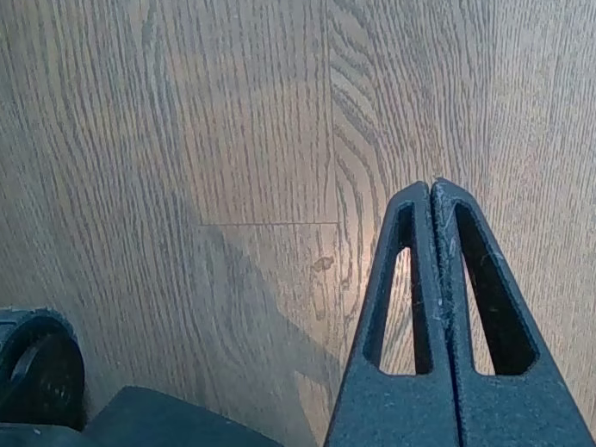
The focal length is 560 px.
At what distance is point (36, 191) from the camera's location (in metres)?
0.51

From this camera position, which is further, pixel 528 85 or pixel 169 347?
pixel 169 347

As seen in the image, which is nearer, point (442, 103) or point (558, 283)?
point (442, 103)

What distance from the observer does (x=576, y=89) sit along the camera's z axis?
394mm

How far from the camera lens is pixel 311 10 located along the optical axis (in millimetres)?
408

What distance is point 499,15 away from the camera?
38.4 cm

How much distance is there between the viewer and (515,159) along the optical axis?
42.3 centimetres

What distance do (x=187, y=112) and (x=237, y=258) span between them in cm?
13.3

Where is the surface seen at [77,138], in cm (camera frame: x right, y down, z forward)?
(-17.5, -6.9, 48.1)

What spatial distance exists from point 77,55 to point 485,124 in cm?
31.7

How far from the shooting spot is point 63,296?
1.807 feet

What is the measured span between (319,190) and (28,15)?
25.0 cm

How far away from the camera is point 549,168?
16.58 inches

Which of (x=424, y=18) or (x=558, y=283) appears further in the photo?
(x=558, y=283)

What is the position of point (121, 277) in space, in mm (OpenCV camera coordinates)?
(-156, 49, 532)

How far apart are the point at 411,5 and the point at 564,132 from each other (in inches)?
6.03

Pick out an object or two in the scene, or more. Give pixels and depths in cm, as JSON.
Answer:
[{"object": "floor", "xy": [178, 83], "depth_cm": 44.8}]

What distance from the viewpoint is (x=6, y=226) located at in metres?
0.53
